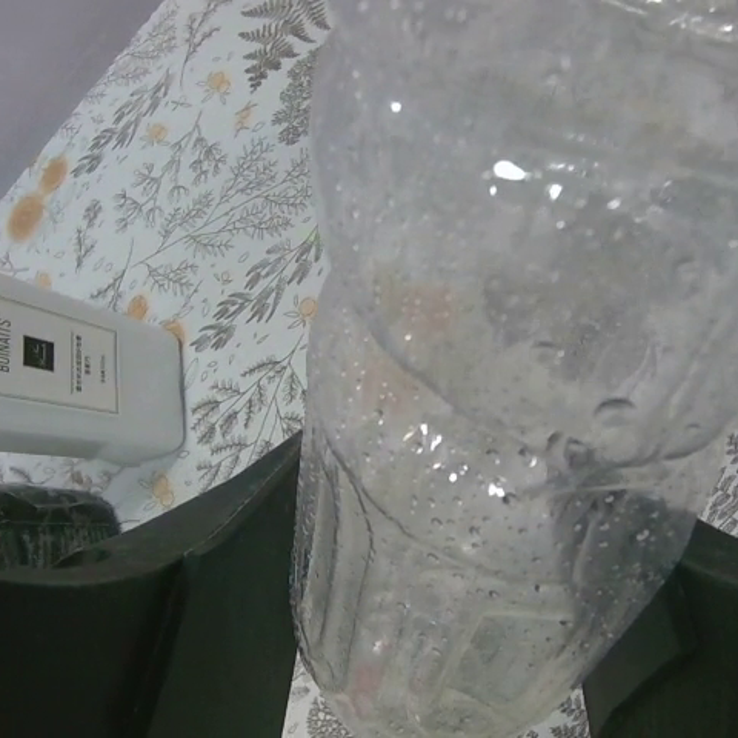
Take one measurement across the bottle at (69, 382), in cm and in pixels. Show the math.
Real size ≈ 7.7 cm
Endpoints: (62, 453), (78, 302)
Size in pixels = √((78 − 62)² + (453 − 302)²) = 152 px
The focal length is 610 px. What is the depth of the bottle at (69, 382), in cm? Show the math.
Distance from the camera = focal length × real size / size in pixels = 610 × 7.7 / 152 = 30.9 cm
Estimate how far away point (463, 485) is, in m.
0.09
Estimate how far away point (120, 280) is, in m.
0.41
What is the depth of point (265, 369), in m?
0.34
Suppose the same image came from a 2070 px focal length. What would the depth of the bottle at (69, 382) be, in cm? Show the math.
Distance from the camera = focal length × real size / size in pixels = 2070 × 7.7 / 152 = 104.9 cm
